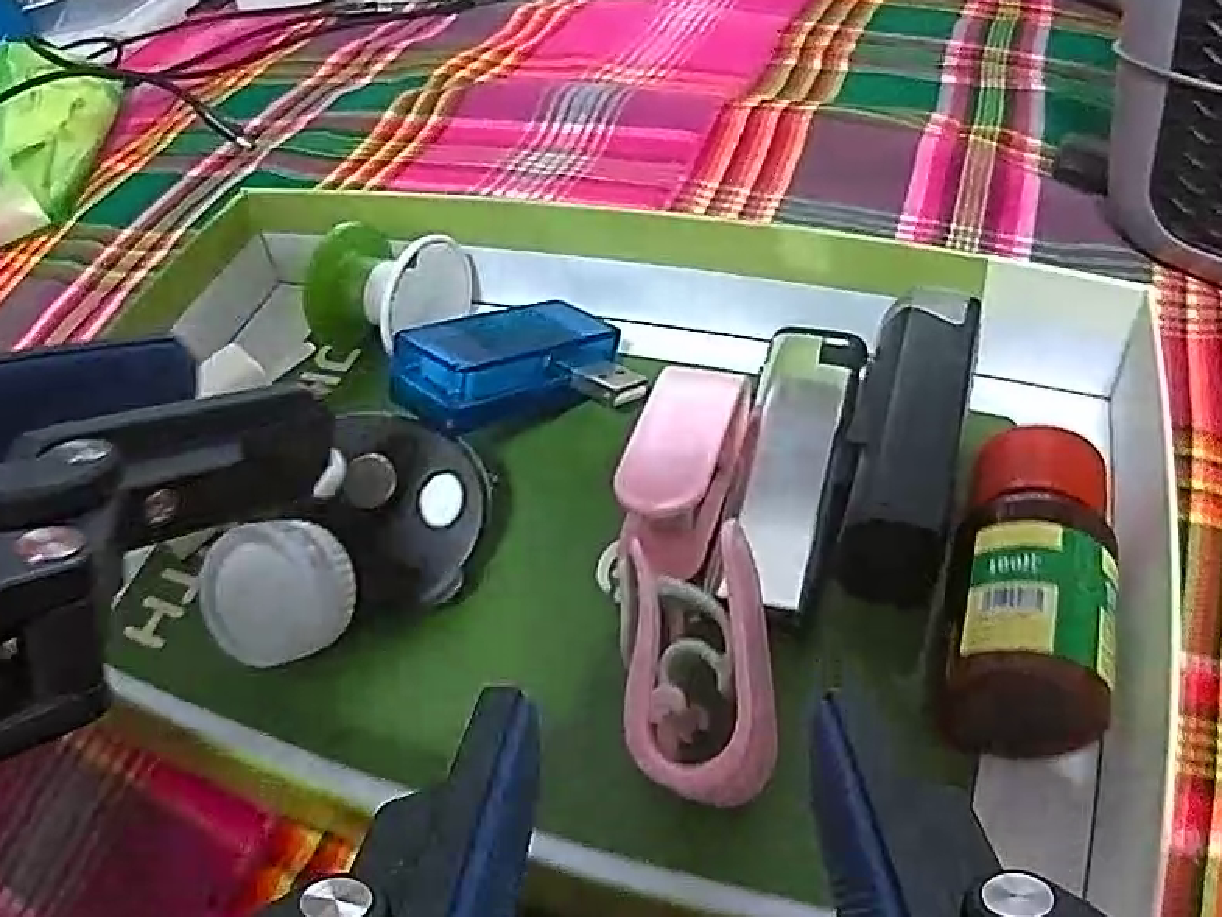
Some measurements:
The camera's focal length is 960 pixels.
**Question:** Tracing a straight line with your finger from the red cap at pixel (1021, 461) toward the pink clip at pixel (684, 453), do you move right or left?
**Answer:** Left

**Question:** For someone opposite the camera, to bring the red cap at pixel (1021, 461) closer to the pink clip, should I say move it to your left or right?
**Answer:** Right

